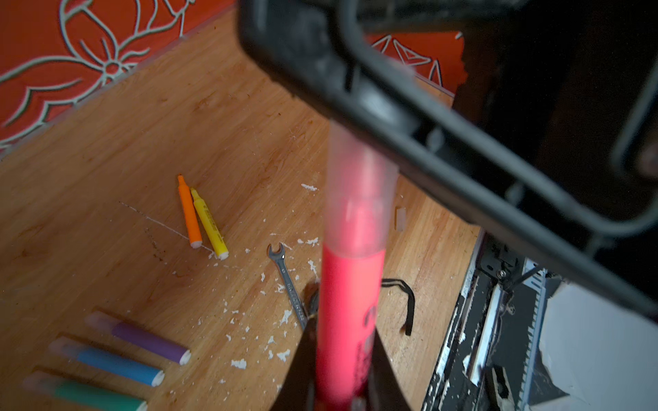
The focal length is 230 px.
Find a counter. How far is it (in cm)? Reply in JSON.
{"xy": [106, 213], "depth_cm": 34.6}
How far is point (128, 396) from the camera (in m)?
0.268
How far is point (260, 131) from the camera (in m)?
0.436
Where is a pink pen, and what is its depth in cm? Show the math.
Location: (350, 302)
Edge pixels: (321, 266), (382, 270)
Size in pixels = √((382 - 321)² + (270 - 266)²) = 61 px
True size ≈ 1.5 cm
Distance = focal length · true size / size in pixels = 230 · 1.5 / 61 = 5.7 cm
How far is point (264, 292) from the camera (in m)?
0.332
